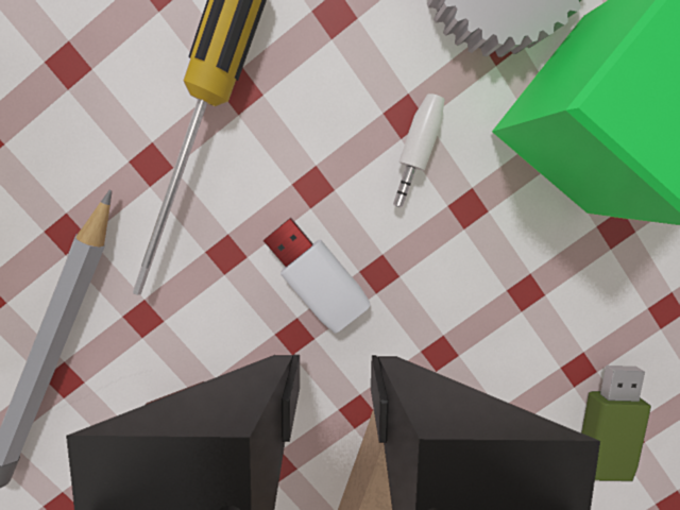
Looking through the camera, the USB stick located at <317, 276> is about 13.3 cm away.
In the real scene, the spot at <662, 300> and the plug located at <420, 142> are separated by 11.0 cm, point to point.
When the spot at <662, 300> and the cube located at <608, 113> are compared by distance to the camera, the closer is the cube located at <608, 113>.
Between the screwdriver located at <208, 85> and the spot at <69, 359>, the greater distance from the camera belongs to the spot at <69, 359>.
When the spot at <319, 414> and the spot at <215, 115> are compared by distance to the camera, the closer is the spot at <215, 115>.
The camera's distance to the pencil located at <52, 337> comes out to 13.4 cm.
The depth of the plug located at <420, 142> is 12.6 cm.
